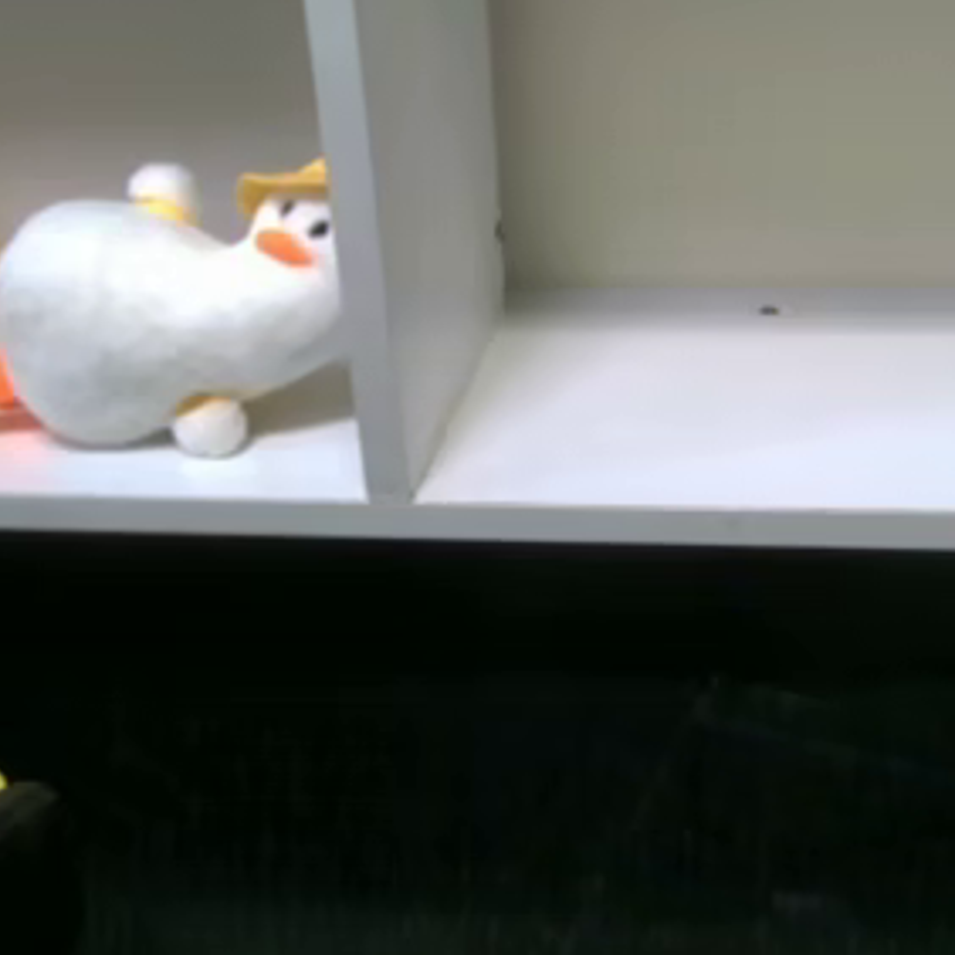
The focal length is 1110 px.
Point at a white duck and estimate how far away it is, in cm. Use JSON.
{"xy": [160, 323], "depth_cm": 33.4}
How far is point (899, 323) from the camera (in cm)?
43.5
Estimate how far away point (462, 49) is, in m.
0.384
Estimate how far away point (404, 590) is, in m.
0.439
